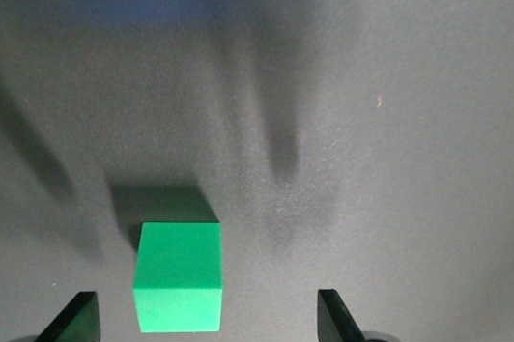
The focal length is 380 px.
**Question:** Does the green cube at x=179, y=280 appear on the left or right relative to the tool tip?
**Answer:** left

